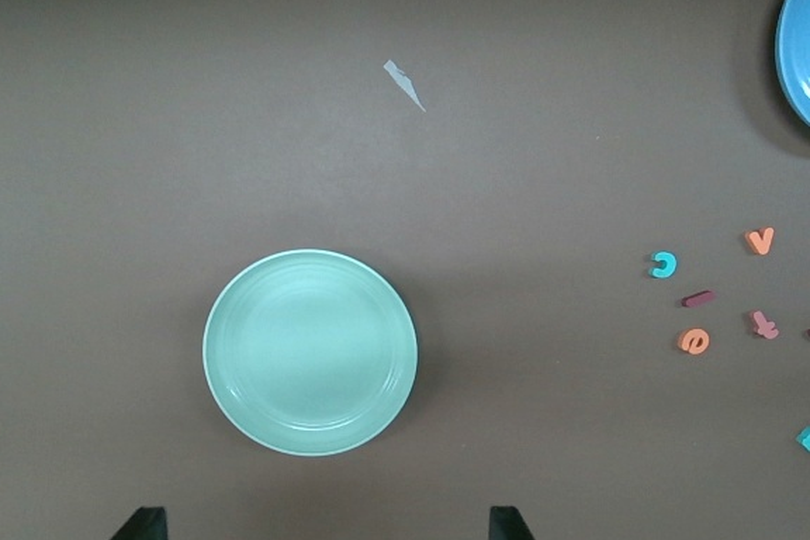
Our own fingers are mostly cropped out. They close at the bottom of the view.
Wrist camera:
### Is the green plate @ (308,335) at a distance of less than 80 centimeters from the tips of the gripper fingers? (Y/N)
Y

